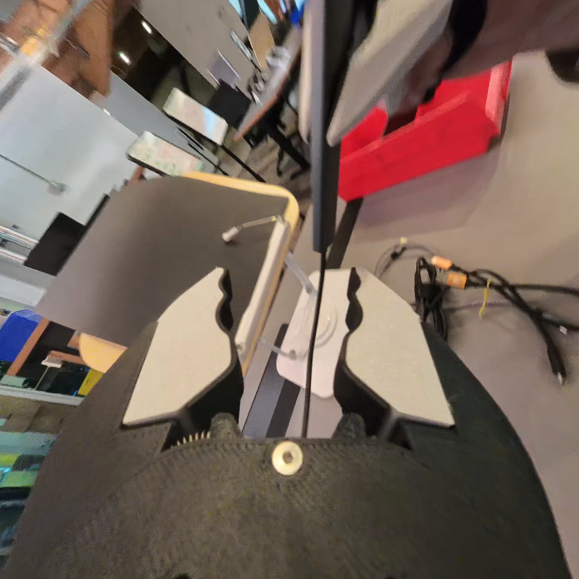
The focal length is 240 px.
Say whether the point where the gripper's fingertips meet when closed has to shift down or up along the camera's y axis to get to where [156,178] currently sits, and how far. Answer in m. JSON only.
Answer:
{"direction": "up", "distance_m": 0.189}

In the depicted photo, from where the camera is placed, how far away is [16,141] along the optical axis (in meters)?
3.119

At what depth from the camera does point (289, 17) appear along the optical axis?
2694 mm

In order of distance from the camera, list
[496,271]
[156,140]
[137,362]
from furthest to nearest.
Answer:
[156,140] → [496,271] → [137,362]

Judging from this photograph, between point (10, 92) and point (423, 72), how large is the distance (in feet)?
16.809

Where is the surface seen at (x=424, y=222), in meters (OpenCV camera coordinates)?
(0.217, -0.108, 0.390)

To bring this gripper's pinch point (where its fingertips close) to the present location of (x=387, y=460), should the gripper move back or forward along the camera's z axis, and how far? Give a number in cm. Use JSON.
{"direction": "back", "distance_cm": 9.4}

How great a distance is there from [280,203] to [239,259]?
0.114 meters

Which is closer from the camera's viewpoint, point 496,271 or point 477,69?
point 477,69

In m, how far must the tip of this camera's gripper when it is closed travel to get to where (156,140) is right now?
1.600

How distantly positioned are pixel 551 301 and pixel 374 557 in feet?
1.063

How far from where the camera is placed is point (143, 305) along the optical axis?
0.342 m

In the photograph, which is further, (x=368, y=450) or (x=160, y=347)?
(x=160, y=347)

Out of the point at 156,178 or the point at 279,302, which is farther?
the point at 279,302

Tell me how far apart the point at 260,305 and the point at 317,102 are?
0.239 meters

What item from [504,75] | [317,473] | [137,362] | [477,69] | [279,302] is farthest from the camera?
[279,302]

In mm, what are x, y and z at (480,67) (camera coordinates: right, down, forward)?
(127, -148, 162)

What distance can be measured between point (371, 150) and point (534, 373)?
37.0cm

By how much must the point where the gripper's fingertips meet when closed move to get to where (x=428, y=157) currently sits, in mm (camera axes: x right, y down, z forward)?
(224, -202, 249)

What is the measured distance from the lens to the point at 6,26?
8.092 feet

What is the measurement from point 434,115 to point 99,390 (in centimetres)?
44.2

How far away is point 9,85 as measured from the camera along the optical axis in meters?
2.968

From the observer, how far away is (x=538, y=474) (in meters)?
0.204

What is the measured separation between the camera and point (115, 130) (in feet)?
12.285

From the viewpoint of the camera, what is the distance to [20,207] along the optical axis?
314.0 cm

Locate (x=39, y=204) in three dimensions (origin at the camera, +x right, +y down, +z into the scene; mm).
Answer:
(-3341, -1128, 3240)

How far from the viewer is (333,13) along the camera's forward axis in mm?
91
